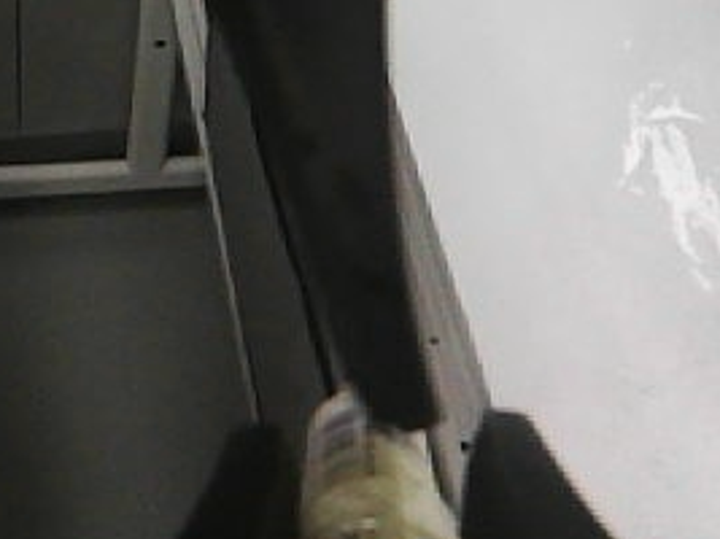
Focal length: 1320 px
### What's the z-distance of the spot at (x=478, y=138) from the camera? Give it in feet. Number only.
1.3

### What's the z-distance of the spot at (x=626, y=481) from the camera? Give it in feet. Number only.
1.1

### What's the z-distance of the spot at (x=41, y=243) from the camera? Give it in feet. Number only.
4.7

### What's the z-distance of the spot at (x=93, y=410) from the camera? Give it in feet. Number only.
4.4

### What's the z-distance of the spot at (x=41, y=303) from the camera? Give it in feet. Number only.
4.6

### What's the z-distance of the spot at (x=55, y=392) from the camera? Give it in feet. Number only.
4.4

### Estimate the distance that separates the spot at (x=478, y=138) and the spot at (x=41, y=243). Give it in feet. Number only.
3.6

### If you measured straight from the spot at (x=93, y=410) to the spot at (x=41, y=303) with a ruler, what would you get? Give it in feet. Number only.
0.4

